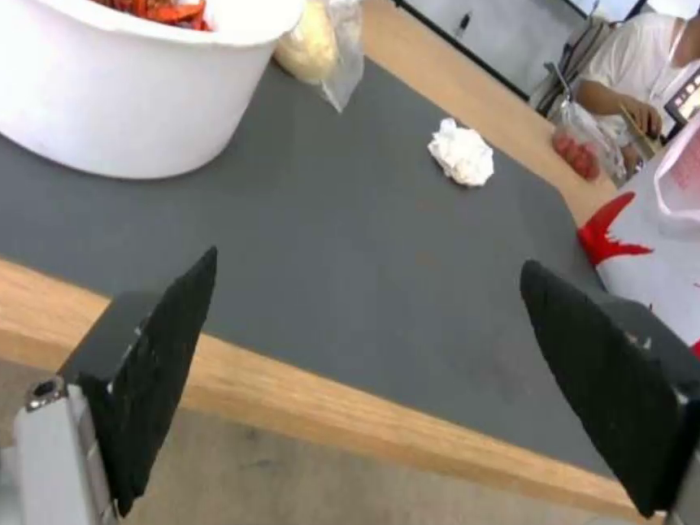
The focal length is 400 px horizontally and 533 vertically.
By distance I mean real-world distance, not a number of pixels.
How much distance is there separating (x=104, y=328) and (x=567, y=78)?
8.500ft

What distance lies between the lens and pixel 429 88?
62.0cm

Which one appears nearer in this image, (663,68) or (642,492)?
(642,492)

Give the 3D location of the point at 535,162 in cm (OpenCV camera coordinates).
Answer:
(31.9, -13.0, 69.5)

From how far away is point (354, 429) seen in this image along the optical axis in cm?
23.8

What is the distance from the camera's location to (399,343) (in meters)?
0.293

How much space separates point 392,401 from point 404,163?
23.4cm

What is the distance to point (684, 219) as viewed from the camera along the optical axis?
1.341 feet

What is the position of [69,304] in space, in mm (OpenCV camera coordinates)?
(-138, 15, 189)

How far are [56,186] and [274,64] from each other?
24.3 centimetres

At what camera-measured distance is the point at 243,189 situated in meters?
0.289

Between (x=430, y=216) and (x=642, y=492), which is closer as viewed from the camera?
(x=642, y=492)

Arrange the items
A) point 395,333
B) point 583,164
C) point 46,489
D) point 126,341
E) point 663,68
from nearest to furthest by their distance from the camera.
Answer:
point 46,489
point 126,341
point 395,333
point 583,164
point 663,68

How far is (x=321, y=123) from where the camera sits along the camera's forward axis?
392 millimetres

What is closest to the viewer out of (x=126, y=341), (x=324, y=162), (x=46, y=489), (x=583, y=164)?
(x=46, y=489)

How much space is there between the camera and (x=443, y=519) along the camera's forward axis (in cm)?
114.9

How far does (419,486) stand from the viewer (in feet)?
3.816

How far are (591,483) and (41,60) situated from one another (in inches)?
16.64

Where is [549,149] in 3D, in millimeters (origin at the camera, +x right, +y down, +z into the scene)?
(388, -165, 789)

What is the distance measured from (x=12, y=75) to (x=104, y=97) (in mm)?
39

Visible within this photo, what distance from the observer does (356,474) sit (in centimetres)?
107.3

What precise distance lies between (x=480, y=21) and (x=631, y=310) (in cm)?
362.7

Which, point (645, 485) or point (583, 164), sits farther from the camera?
point (583, 164)
